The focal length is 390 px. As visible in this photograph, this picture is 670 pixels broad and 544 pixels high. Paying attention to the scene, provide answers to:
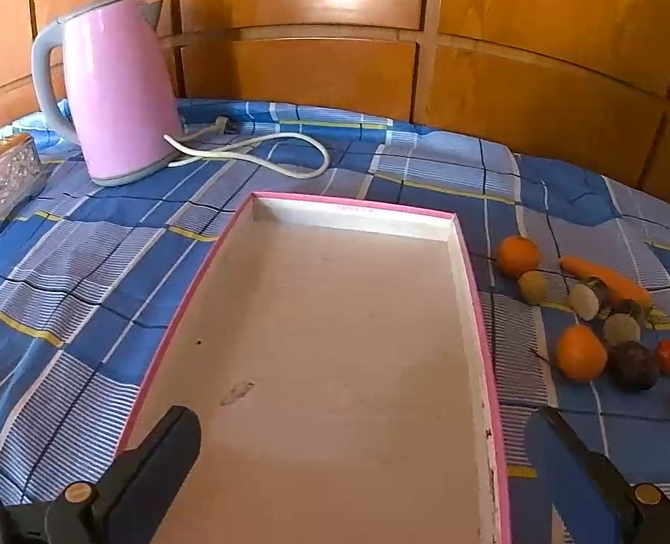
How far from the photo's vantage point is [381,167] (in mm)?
445

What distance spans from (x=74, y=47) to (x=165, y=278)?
319 mm

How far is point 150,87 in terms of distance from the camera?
15.67 inches

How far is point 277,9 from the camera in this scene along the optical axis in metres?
0.46

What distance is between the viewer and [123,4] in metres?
0.32

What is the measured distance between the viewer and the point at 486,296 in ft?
0.95

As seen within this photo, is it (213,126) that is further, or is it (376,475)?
(213,126)

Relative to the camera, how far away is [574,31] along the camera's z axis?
1.228ft

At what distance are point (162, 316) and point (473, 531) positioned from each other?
9.76 inches

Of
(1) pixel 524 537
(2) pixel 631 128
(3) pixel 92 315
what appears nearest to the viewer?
(1) pixel 524 537

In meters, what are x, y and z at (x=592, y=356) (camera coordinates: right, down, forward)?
(0.169, 0.054, 0.212)

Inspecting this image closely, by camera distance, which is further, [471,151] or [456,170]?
[471,151]

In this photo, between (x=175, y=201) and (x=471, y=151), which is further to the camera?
(x=471, y=151)

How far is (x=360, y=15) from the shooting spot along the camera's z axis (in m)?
0.44

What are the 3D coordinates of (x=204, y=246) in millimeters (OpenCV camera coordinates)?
(-117, -23, 337)

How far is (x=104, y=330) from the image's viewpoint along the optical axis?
0.26m

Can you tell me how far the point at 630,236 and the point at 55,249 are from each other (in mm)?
625

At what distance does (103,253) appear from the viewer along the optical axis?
32.8 cm

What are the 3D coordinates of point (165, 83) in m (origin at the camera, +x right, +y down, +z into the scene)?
(-0.219, -0.242, 0.422)

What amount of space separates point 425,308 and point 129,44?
431 millimetres

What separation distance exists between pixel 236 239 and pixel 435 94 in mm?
361

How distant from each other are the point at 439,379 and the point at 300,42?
484 millimetres

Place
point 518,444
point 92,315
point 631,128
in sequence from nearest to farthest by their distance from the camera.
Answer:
point 518,444
point 92,315
point 631,128
